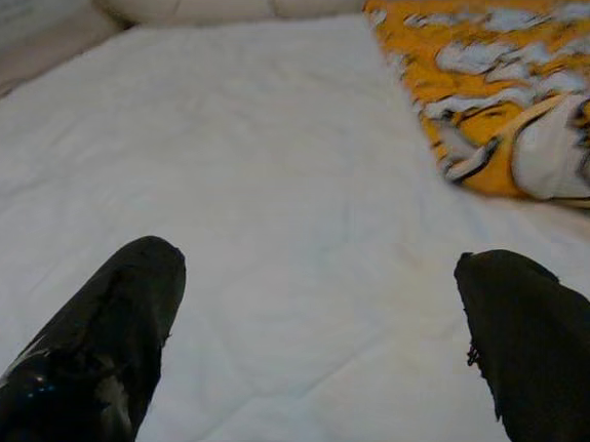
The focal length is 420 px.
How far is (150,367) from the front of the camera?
7.7 cm

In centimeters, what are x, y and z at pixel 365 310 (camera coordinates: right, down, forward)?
(5.5, 6.9, 32.2)

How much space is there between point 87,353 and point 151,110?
672 millimetres

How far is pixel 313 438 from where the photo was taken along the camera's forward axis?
263 mm

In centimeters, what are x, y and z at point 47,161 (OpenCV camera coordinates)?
(-33.2, -8.0, 55.1)

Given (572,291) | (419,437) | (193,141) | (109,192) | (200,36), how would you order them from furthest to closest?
1. (200,36)
2. (193,141)
3. (109,192)
4. (419,437)
5. (572,291)

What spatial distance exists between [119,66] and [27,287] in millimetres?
655

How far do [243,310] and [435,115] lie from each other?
1.272 ft

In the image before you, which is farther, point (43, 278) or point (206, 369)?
point (43, 278)

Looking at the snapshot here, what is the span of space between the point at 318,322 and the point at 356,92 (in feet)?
1.495

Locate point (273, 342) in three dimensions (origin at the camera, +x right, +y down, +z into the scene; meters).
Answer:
(-0.016, 0.089, 0.305)

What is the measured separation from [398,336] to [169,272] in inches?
9.61

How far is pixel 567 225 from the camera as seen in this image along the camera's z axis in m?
0.377

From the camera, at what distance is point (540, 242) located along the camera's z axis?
14.36 inches

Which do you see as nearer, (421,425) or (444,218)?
(421,425)

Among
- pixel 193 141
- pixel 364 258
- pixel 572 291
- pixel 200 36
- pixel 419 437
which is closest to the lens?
pixel 572 291

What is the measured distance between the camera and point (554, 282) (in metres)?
0.079

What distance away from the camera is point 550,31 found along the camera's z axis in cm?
82.5

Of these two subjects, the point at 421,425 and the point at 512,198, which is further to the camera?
the point at 512,198

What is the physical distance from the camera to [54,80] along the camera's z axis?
0.832 m

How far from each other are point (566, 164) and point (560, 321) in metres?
0.369

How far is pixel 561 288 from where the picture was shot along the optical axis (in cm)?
7.7

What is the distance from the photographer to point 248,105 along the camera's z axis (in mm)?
659
